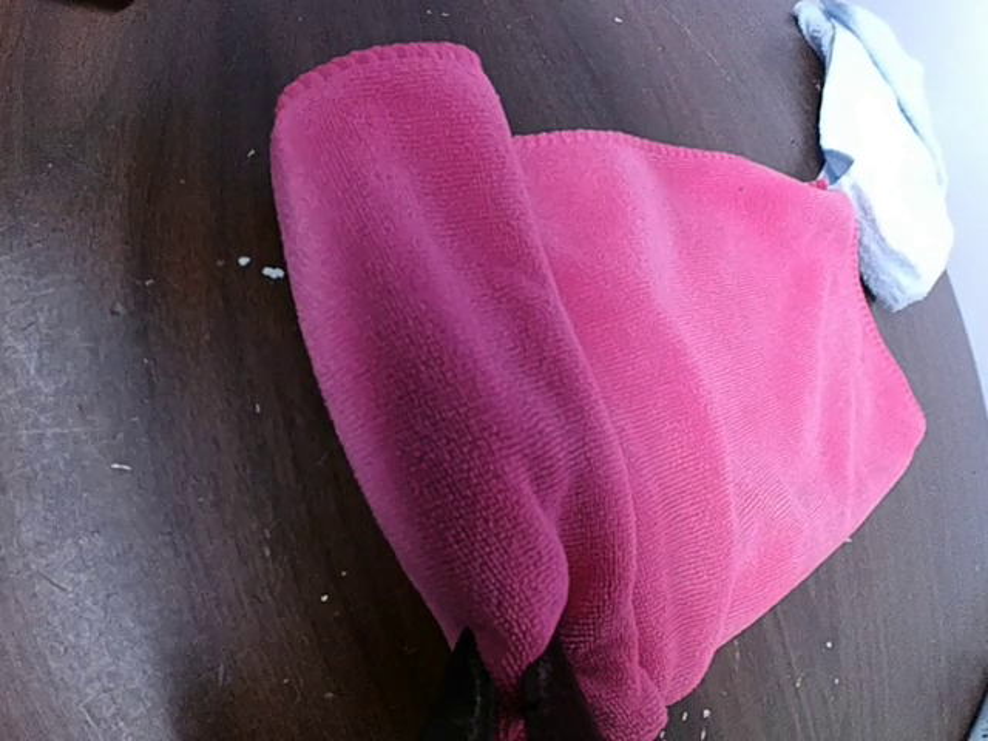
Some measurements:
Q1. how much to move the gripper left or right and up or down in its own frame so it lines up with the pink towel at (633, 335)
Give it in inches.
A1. 1.2 in right and 1.8 in up

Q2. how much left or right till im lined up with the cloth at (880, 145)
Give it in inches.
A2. 10.0 in right

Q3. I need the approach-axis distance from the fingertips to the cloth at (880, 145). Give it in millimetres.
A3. approximately 245 mm

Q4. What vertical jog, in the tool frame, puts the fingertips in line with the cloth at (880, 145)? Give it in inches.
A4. 4.6 in up

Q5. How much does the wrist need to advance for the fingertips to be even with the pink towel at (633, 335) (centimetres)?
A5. approximately 5.3 cm

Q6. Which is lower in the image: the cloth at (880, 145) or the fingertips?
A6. the fingertips

